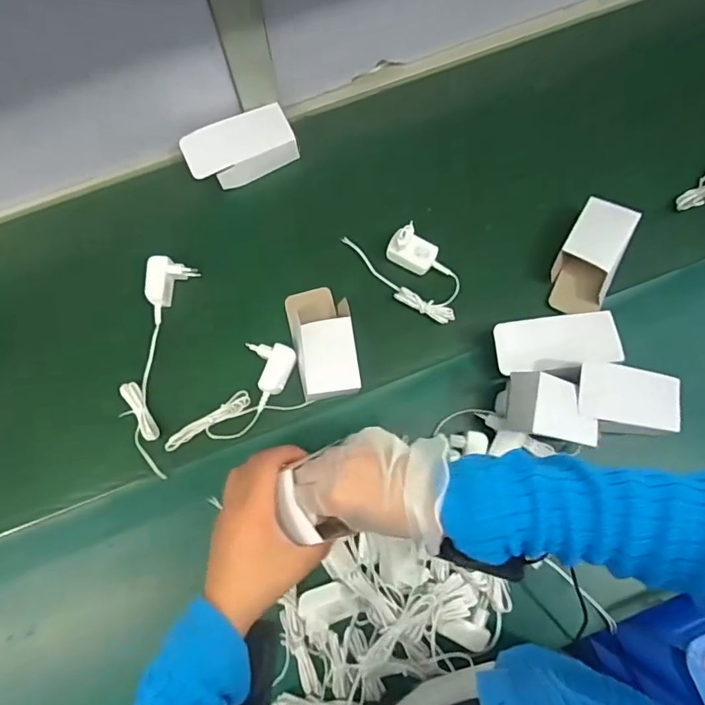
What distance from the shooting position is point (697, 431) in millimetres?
733

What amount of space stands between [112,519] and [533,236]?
2.046ft

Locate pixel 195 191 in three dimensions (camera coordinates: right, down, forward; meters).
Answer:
(-0.231, -0.236, 0.752)

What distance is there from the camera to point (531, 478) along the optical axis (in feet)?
1.11

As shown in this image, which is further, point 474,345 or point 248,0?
point 474,345

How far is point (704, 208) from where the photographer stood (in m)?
0.69

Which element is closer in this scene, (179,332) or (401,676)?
(401,676)

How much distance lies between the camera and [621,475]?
1.102 ft

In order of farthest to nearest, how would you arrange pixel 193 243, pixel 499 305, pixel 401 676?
pixel 193 243 > pixel 499 305 > pixel 401 676

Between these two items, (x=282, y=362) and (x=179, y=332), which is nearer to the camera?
(x=282, y=362)

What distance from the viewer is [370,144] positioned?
74.0cm

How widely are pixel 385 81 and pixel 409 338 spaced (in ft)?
1.20

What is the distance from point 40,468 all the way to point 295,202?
1.702 feet

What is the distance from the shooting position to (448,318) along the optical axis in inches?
25.62

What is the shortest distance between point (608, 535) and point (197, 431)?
1.518ft

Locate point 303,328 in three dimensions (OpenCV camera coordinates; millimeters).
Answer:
(-60, -29, 631)

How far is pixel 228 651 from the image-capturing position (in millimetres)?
347

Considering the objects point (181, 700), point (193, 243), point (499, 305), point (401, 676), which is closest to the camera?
point (181, 700)

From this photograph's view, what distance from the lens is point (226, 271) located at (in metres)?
0.80

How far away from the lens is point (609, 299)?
0.75 meters

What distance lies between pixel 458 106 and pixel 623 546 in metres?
0.60

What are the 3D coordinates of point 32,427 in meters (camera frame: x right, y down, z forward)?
(-0.433, 0.102, 0.694)

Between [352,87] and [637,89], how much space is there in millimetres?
403
